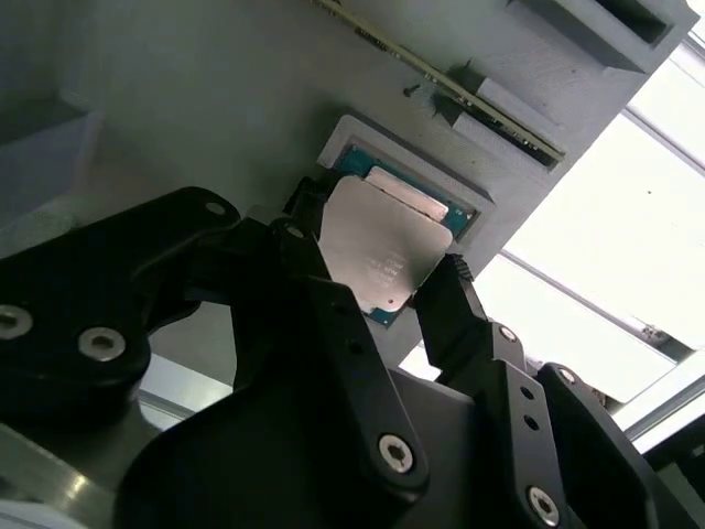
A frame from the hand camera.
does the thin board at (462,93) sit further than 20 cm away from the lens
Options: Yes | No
No
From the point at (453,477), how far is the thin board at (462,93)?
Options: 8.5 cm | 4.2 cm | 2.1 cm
8.5 cm
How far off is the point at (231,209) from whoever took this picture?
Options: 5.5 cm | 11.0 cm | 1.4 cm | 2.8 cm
11.0 cm
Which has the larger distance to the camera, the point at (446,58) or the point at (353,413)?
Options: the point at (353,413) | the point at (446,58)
the point at (446,58)
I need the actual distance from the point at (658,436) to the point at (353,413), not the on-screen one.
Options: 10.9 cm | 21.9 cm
21.9 cm
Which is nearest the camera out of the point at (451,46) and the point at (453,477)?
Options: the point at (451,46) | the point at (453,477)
the point at (453,477)
